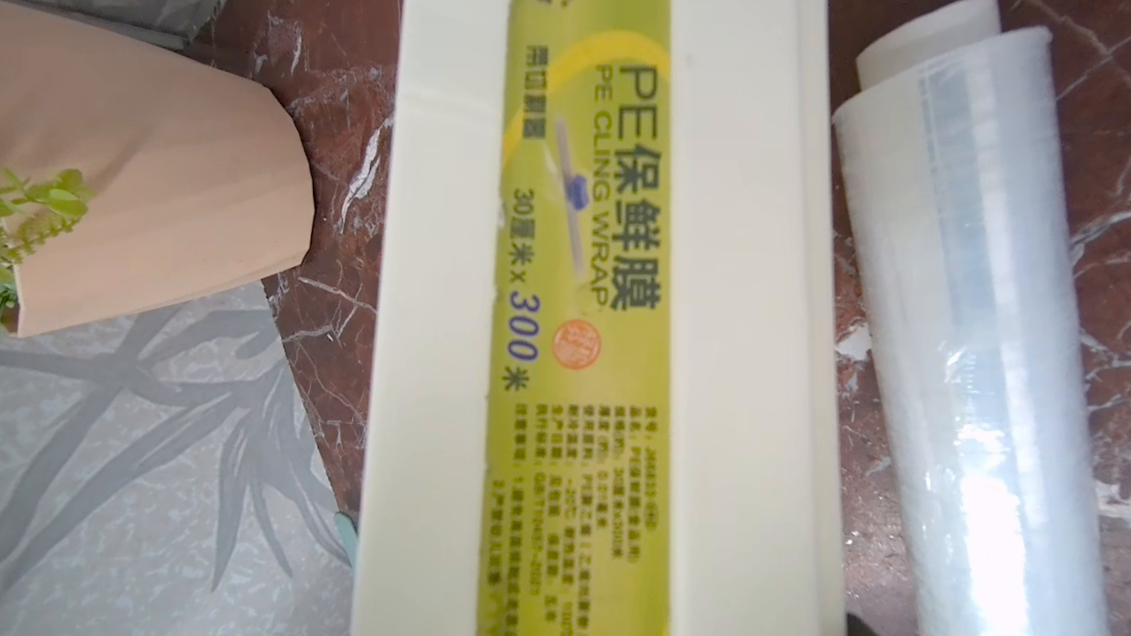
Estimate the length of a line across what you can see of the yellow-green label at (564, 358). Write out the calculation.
Physical span ~ 2.7 cm
Opposite edges: (491, 358), (668, 358)
Span in the image = 668 - 491 = 177 px
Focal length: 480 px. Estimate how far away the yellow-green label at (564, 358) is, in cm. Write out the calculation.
Distance = focal length * physical span / span in the image = 480 * 2.7 / 177 = 7.3 cm
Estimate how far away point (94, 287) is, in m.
0.305
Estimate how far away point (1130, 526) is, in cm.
18.8
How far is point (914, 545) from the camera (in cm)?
19.5
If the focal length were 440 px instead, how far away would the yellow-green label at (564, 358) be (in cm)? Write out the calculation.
Distance = focal length * physical span / span in the image = 440 * 2.7 / 177 = 6.7 cm
